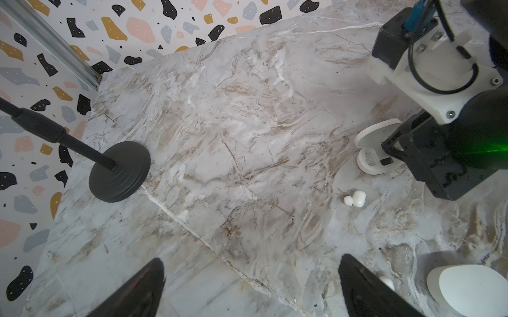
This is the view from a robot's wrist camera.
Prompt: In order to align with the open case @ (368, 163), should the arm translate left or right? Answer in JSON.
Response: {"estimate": "right"}

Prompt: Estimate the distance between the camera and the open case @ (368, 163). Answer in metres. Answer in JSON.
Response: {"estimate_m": 0.244}

